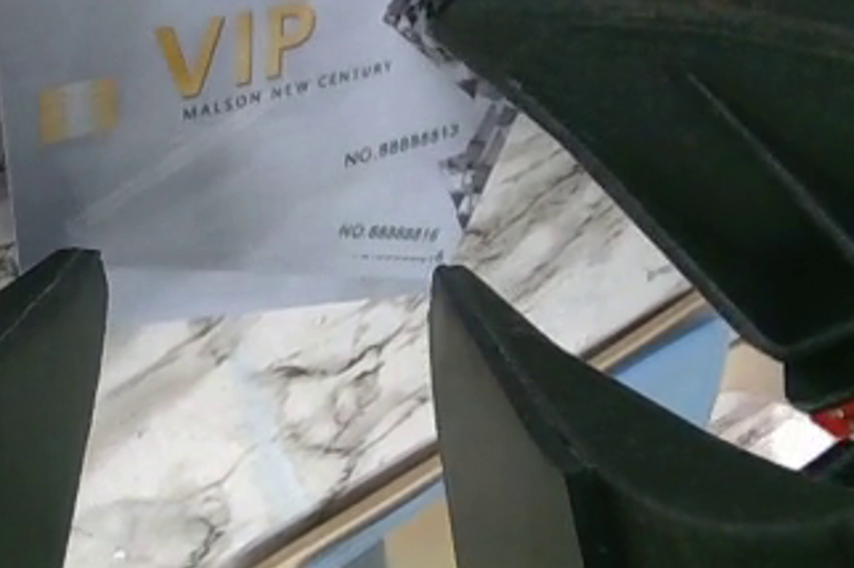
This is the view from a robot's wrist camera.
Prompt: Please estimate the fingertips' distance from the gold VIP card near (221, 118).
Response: 3.0 centimetres

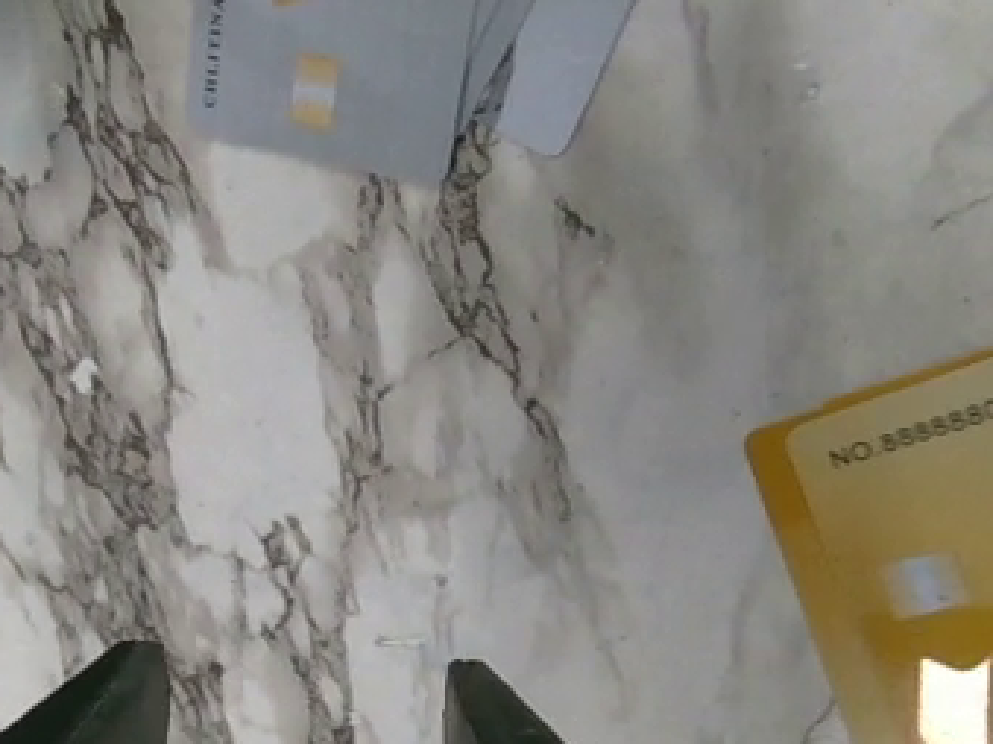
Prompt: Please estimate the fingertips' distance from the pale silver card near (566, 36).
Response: 10.4 centimetres

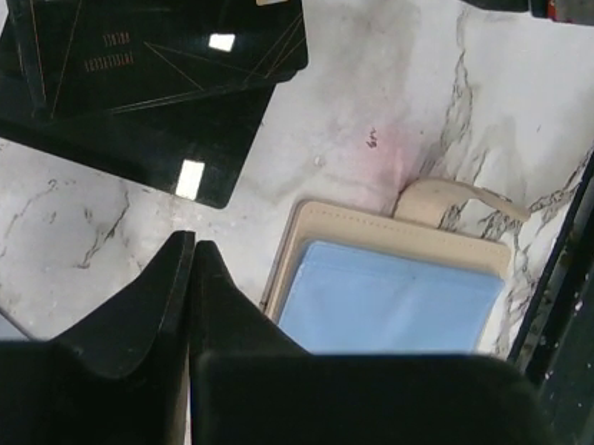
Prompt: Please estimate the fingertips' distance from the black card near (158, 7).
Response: 7.5 centimetres

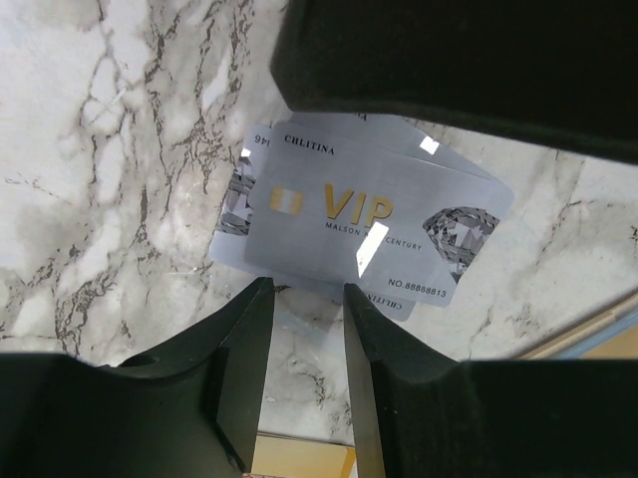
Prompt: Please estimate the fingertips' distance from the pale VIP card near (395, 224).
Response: 4.4 centimetres

